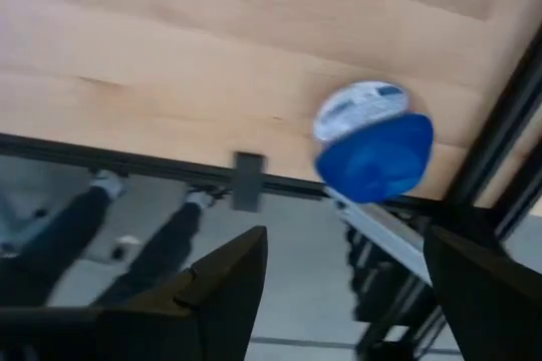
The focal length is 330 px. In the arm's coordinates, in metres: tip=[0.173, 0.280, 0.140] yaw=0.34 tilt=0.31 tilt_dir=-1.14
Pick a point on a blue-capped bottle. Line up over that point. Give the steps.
Blue-capped bottle: at (373, 150)
Spot straight below the gripper: (326, 76)
Gap right in the picture ≈ 0.021 m
Gap up in the picture ≈ -0.010 m
Picture right, in the arm's axes = (cos(yaw), sin(yaw)) = (cos(0.34), sin(0.34)) = (0.943, 0.333)
Picture up, in the arm's axes = (-sin(yaw), cos(yaw)) = (-0.333, 0.943)
Move = gap right × picture right + gap up × picture up = 0.021 × (0.943, 0.333) + (-0.010) × (-0.333, 0.943) = (0.023, -0.002) m
New position = tip + move = (0.173, 0.280) + (0.023, -0.002) = (0.196, 0.278) m
Distance to move = √(0.023² + (-0.002)²) = 0.023 m
Already lined up (within 0.02 m)? 0.023 ≥ 0.02, so no
